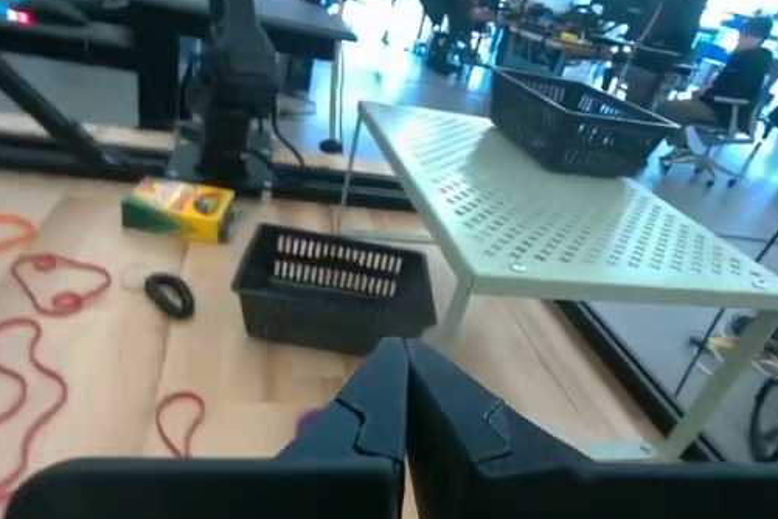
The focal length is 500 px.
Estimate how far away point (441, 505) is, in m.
0.073
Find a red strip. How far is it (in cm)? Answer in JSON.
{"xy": [182, 395], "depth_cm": 34.1}
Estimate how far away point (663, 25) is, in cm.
379.7
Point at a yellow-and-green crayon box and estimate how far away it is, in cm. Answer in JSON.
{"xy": [182, 208], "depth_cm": 50.8}
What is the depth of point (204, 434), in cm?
31.8
